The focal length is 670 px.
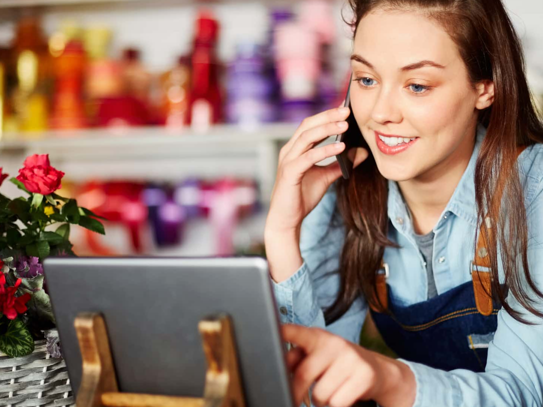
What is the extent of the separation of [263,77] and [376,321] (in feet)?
3.49

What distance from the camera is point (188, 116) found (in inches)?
84.0

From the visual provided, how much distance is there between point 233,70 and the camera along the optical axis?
2.07 metres

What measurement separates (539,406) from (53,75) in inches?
75.9

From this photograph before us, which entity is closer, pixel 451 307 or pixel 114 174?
pixel 451 307

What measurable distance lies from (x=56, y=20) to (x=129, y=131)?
667mm

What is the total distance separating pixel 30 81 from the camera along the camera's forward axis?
2.25 metres

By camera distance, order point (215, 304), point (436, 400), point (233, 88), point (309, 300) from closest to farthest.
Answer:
1. point (215, 304)
2. point (436, 400)
3. point (309, 300)
4. point (233, 88)

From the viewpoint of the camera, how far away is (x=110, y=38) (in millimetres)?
2401

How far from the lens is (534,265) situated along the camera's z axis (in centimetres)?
95

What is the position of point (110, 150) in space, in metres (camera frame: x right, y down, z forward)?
(-0.56, -0.19, 2.35)

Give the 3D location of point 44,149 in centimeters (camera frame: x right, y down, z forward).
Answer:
(-76, -18, 225)

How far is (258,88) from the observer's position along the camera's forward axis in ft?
6.75

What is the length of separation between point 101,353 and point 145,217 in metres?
1.61

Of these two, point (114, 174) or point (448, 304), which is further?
point (114, 174)

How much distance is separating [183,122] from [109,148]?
33 centimetres

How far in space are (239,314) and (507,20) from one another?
29.1 inches

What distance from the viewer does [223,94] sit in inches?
86.7

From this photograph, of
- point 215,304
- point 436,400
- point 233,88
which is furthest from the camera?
point 233,88

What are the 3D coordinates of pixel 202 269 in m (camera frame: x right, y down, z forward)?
(-0.06, 0.06, 0.59)

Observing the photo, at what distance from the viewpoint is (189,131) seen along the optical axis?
2087mm

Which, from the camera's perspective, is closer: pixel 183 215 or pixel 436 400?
pixel 436 400

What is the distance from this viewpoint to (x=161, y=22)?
96.2 inches
